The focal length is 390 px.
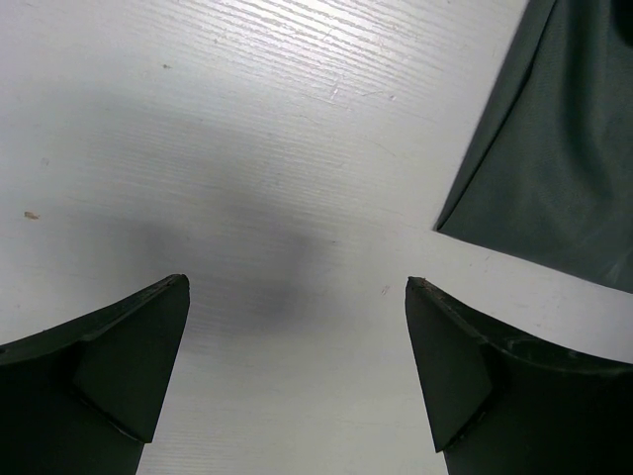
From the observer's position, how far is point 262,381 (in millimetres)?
255

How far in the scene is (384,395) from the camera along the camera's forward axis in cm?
27.7

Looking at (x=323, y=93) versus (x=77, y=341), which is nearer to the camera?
(x=77, y=341)

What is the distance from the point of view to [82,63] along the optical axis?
0.173 metres

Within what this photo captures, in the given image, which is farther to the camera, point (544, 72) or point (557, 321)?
point (557, 321)

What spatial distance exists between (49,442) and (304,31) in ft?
0.596

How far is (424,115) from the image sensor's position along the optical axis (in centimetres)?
20.6

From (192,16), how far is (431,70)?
0.390ft

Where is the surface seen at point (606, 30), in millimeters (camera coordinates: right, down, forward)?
(154, -109, 199)

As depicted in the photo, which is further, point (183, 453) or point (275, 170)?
point (183, 453)

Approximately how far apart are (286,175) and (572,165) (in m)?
0.172

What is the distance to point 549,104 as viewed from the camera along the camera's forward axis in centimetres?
21.5

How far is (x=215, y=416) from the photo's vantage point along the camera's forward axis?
260mm

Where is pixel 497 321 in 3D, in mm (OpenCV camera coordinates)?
(48, 20, 98)

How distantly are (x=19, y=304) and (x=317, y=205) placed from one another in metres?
0.172

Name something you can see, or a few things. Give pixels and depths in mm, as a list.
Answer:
- table [246,148]: 198 mm

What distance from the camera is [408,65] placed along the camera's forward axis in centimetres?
19.6

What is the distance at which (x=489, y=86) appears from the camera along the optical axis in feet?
0.675
